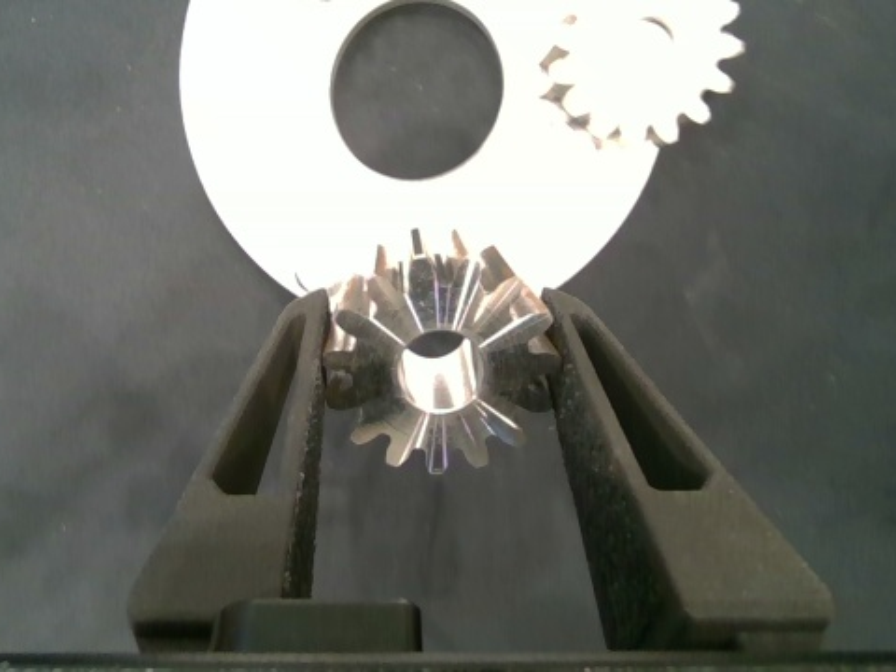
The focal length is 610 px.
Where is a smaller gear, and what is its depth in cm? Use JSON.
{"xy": [631, 66], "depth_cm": 13.9}
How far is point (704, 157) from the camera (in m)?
0.172
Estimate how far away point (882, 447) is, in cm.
18.4
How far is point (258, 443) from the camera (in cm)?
8.8
